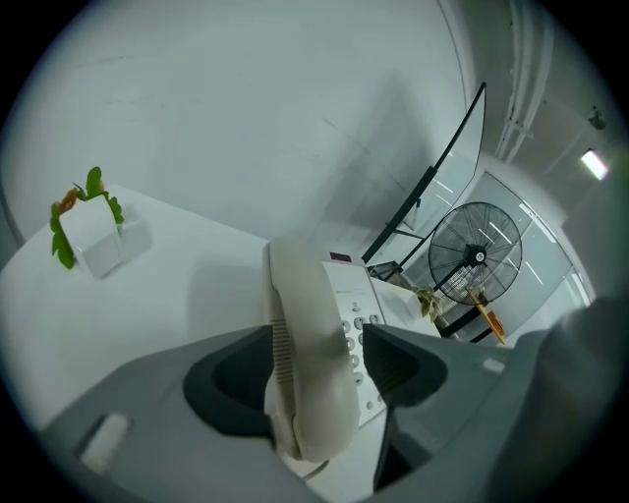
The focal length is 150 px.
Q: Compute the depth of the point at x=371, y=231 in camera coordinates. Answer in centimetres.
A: about 122.9 centimetres
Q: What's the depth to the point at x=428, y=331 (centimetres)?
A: about 29.7 centimetres
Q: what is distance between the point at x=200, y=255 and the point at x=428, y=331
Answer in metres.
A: about 0.508 metres
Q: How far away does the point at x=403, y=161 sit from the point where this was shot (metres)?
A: about 0.782 metres
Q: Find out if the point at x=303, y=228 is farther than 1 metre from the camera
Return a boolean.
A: false
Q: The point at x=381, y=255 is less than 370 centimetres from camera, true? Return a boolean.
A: true
